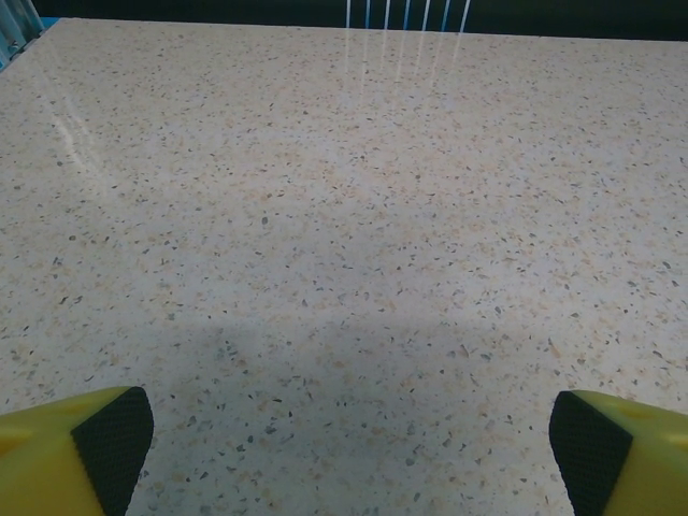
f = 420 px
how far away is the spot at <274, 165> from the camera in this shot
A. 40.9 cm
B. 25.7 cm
B.
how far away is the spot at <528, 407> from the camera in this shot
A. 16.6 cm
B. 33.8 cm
A.
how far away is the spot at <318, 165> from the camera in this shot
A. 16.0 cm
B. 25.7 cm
B.
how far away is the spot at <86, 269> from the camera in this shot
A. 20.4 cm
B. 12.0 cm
A.
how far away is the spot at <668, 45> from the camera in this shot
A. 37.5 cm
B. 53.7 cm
A.
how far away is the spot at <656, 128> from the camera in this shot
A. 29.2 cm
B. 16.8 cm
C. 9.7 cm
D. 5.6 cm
A.
